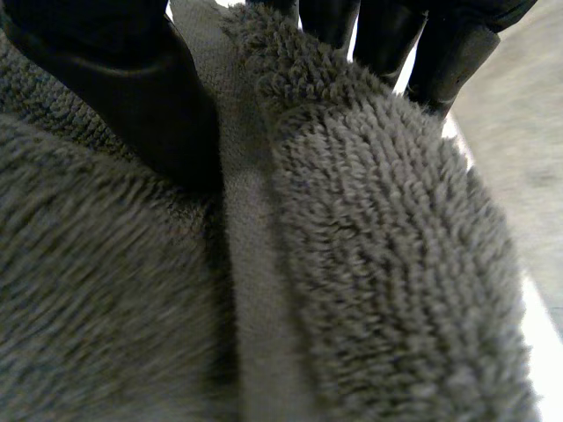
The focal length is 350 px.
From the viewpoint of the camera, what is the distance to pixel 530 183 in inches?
19.66

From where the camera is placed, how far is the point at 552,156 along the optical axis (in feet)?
1.562

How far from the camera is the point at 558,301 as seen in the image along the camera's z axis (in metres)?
0.507

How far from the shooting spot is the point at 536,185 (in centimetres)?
49.6

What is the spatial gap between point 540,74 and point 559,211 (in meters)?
0.192

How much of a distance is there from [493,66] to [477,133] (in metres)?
0.096

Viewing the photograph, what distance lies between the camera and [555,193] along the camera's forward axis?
0.482 metres

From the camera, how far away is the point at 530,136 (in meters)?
0.488

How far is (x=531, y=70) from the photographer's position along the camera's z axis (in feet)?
1.547

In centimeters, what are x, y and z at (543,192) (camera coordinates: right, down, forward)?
(38.0, -2.2, 49.3)

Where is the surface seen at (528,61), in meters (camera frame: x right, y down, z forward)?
(0.343, -0.202, 0.471)

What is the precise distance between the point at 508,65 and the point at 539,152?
131mm

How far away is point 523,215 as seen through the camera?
0.514 meters
